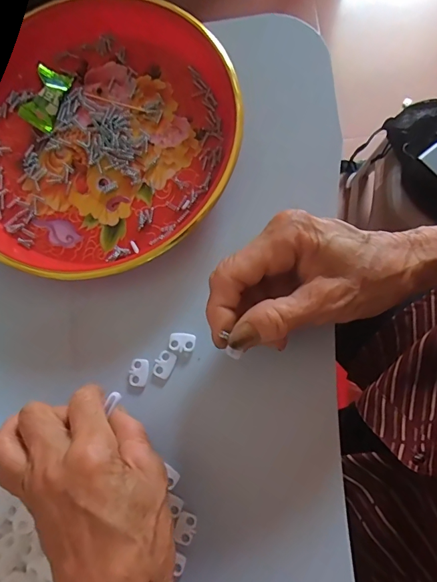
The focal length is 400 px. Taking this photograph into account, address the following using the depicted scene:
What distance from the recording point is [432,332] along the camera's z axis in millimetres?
391

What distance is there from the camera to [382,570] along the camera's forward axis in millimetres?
356

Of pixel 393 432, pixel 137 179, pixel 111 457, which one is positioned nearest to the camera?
pixel 111 457

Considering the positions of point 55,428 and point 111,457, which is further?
point 55,428

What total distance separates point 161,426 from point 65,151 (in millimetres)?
220

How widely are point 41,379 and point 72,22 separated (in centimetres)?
27.9

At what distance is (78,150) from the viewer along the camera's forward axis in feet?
1.015

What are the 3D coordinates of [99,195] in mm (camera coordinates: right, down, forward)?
(-90, -72, 300)

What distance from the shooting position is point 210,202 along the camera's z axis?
287 millimetres

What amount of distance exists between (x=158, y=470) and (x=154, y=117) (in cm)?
24.9

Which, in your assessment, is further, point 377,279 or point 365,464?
point 365,464

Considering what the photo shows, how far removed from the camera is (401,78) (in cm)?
159.4

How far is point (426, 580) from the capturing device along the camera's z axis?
1.071 feet

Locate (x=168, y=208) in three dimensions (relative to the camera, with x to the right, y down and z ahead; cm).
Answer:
(-3.7, -6.0, 29.3)

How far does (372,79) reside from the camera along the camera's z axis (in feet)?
5.331

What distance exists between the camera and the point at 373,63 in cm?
158.7

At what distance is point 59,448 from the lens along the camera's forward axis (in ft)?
0.671

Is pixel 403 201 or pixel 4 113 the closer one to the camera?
pixel 4 113

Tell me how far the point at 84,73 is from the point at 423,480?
1.421 ft

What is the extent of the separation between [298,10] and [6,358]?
1658mm

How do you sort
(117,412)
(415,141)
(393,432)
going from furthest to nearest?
(415,141)
(393,432)
(117,412)

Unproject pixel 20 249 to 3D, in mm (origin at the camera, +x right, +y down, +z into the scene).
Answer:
(-147, -31, 297)

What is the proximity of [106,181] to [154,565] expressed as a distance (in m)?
0.247
